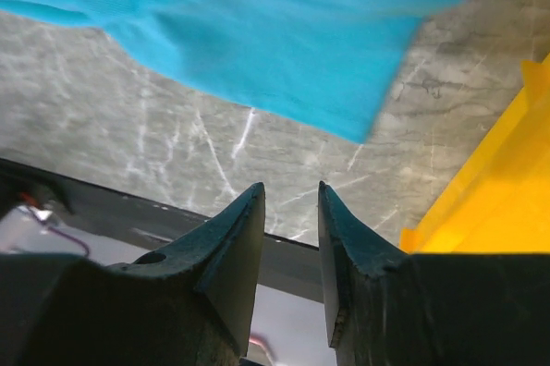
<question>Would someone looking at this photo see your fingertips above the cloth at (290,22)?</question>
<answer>No</answer>
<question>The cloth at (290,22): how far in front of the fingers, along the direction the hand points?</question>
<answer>Around 9.0 cm</answer>
